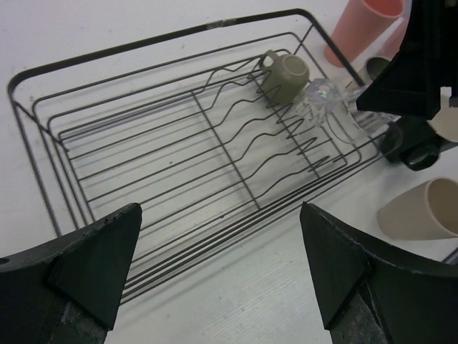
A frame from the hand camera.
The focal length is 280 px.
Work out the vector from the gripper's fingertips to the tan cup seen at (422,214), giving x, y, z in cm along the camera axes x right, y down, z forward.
[24.8, 2.7, 20.2]
